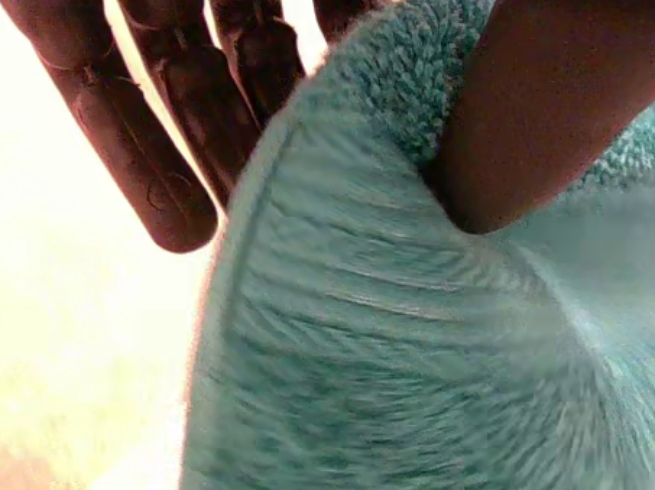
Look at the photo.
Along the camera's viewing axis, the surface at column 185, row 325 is 0.731 m out.
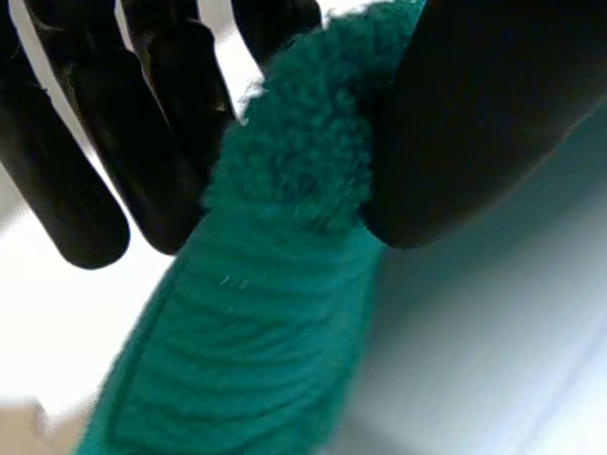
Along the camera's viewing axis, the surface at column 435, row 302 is 0.247 m out.
